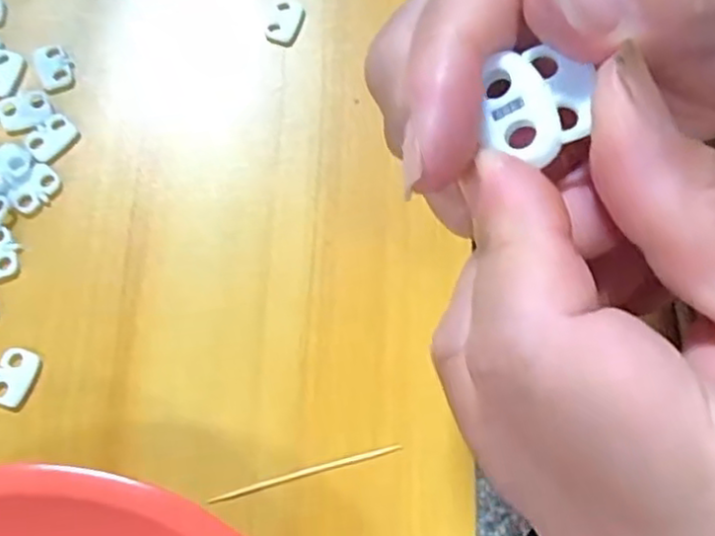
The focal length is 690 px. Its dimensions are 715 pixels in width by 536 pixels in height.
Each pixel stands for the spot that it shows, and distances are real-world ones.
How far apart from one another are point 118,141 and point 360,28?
101 millimetres

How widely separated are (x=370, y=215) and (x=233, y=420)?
85 millimetres

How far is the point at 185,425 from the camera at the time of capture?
22.4 centimetres

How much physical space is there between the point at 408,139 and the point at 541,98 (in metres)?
0.03

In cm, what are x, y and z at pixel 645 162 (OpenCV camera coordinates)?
(4.4, -1.6, 10.5)

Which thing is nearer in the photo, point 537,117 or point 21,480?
point 537,117

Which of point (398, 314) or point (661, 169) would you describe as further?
point (398, 314)

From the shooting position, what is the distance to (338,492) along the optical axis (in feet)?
0.73

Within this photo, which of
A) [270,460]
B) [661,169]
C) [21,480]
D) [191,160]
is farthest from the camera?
[191,160]

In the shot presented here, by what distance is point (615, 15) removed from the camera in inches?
4.49

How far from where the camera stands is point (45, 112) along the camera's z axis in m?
0.26

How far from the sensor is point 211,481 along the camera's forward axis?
22.1 centimetres

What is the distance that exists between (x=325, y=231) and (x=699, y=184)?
15.2 cm

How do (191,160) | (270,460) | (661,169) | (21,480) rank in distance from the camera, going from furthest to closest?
(191,160)
(270,460)
(21,480)
(661,169)

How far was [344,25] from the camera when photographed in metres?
0.27

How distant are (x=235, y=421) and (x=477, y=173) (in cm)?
14.1

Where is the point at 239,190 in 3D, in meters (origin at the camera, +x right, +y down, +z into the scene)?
(-0.042, -0.028, 0.245)

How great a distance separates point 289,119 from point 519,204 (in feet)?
0.53

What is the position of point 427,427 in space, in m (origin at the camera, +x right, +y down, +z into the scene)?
(0.023, 0.053, 0.227)

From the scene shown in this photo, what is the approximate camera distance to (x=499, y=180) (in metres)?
0.11

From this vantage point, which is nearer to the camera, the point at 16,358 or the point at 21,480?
the point at 21,480

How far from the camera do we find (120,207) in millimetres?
243

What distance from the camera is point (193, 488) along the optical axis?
0.22 m
